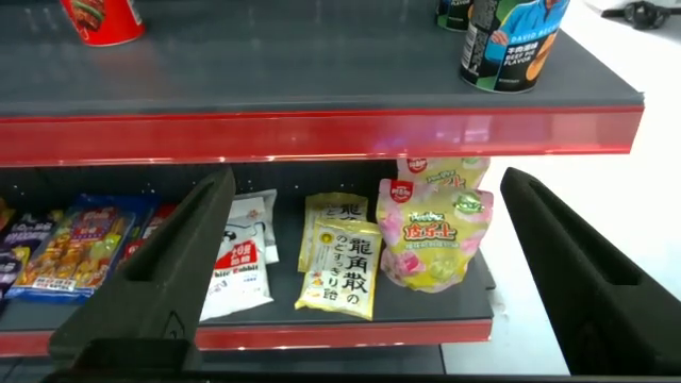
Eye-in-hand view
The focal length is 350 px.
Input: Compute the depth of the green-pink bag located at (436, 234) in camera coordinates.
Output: 54.4 cm
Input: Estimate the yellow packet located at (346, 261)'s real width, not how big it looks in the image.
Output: 11.6 cm
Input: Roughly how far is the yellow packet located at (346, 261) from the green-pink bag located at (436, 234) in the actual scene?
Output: 17.0 cm
